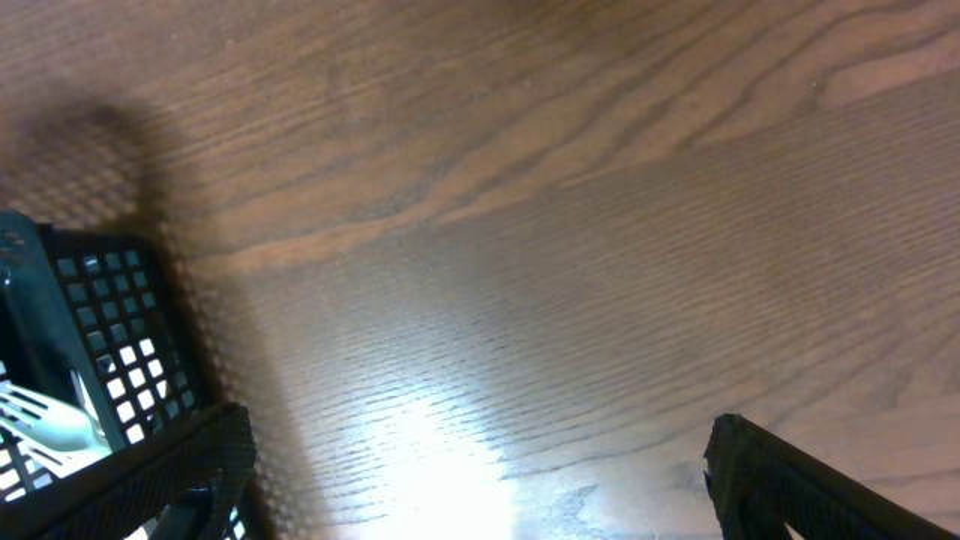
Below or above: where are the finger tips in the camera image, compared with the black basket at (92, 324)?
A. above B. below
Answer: B.
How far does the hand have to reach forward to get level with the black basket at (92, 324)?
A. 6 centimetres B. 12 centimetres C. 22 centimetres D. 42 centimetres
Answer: B.
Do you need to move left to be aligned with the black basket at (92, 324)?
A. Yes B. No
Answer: A.
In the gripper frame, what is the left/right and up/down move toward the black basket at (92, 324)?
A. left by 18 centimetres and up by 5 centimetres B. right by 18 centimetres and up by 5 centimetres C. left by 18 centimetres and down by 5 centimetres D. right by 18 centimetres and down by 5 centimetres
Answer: C.
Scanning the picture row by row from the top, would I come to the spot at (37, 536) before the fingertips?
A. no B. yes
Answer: A.
